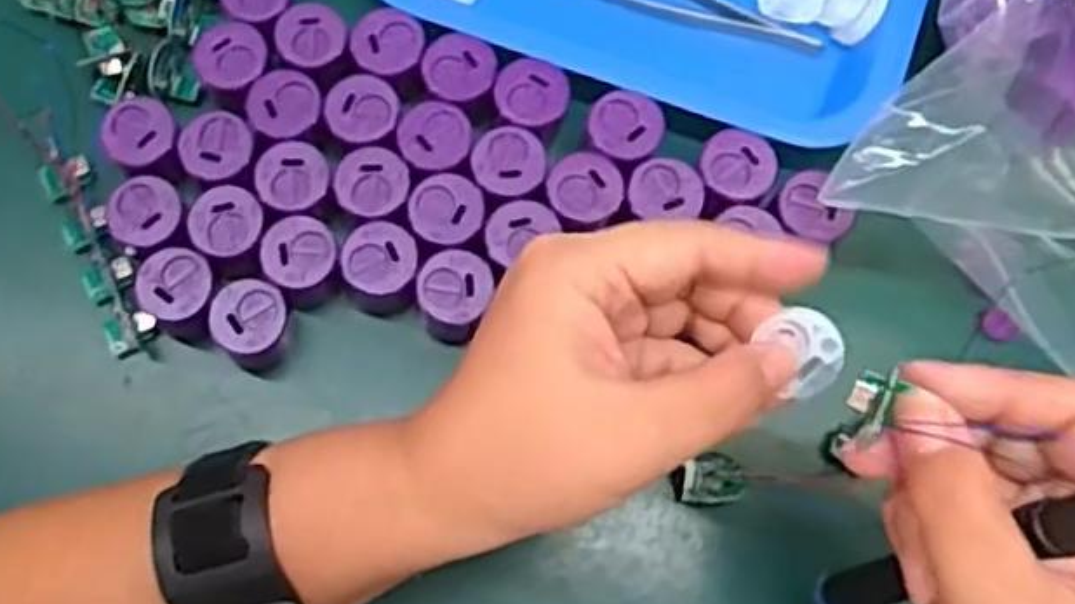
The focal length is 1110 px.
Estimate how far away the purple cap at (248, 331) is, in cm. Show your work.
Edge pixels: (251, 278), (252, 372)
Physical span: about 3.5 cm
Span in the image = sqrt((252 - 251)^2 + (372 - 278)^2) = 94 px
Depth = focal length * physical span / span in the image = 1110 * 3.5 / 94 = 41.3 cm
